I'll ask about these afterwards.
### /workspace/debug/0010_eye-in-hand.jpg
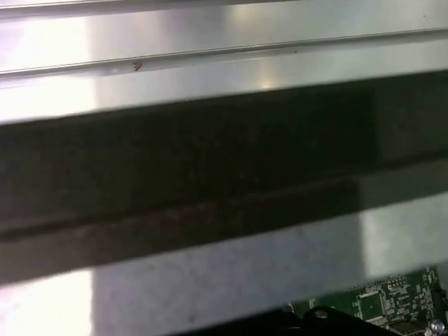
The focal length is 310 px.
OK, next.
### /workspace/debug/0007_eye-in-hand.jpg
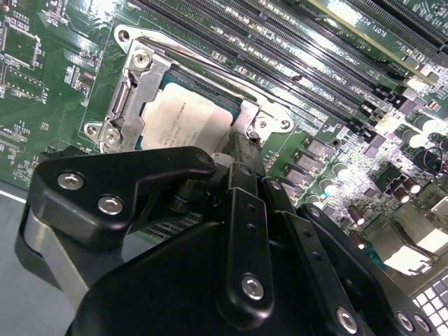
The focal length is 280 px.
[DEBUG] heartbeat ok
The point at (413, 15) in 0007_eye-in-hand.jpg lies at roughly 4.7 inches from the camera.
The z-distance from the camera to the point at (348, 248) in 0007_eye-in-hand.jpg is 4.1 inches.
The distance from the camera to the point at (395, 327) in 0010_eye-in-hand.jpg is 7.5 inches.
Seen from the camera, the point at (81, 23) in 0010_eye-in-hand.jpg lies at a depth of 7.7 inches.
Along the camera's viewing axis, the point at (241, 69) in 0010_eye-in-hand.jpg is 8.8 inches out.
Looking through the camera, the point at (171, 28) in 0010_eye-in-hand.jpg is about 8.2 inches away.
